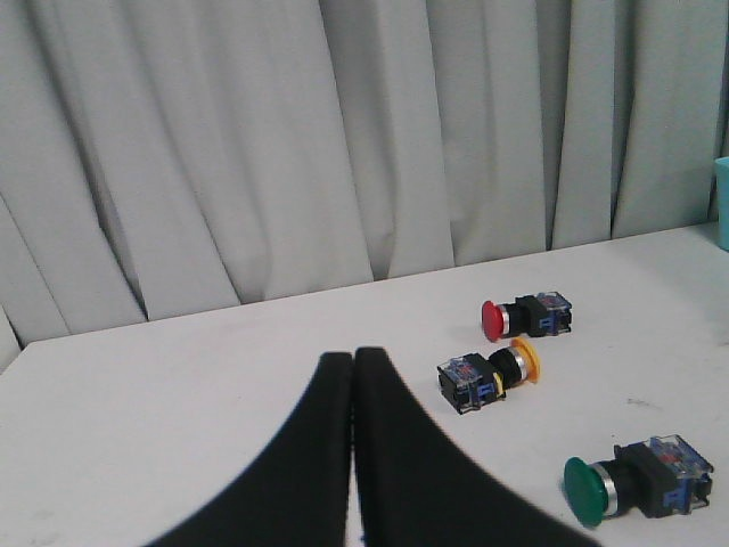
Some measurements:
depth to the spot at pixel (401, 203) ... 0.623 m
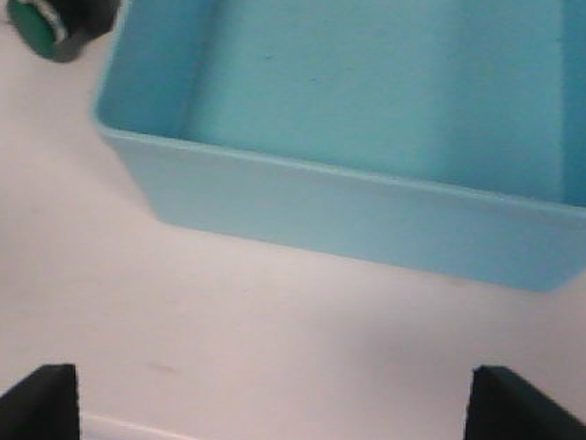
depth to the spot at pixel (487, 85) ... 0.416 m
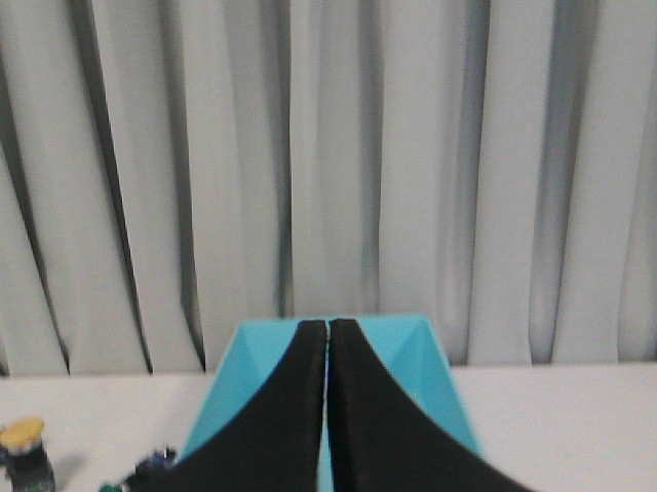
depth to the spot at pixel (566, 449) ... 0.532 m
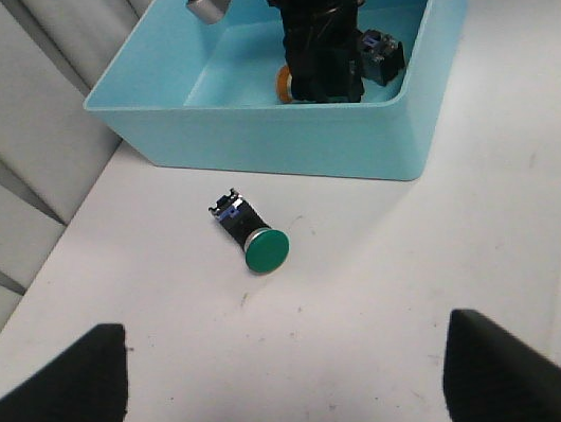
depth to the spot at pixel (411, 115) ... 0.343 m
